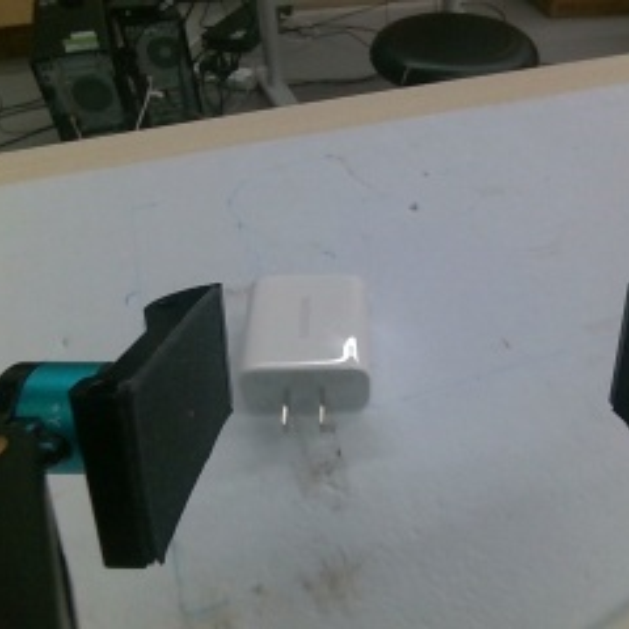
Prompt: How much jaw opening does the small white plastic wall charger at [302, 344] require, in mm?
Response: Just about 42 millimeters.

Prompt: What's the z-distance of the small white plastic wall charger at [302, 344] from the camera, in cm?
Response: Estimated at 20.4 centimeters.

